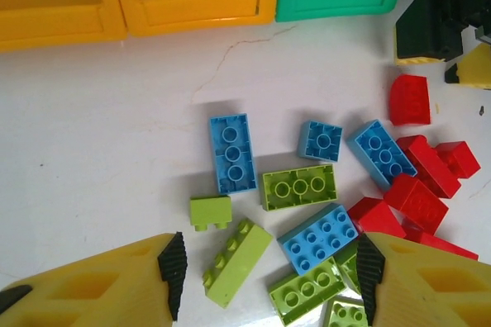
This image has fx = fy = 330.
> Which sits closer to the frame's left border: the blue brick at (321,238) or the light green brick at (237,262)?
the light green brick
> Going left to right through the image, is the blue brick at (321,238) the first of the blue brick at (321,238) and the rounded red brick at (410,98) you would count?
yes
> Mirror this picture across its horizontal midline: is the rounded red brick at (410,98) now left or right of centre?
right
